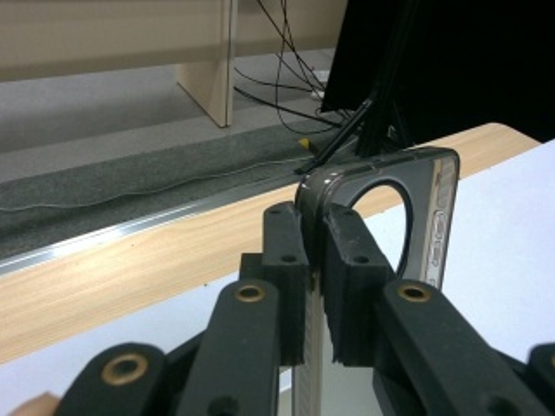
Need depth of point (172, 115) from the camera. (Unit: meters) Somewhere near 1.851 m.
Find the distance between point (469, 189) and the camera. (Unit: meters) I'd estimate 0.452 m.
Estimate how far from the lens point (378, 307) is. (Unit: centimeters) I'd say 7.3 cm.
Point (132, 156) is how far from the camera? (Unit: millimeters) Depth: 1563 mm.
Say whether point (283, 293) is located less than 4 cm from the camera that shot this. no
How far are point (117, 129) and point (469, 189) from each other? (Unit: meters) Just about 1.621 m.
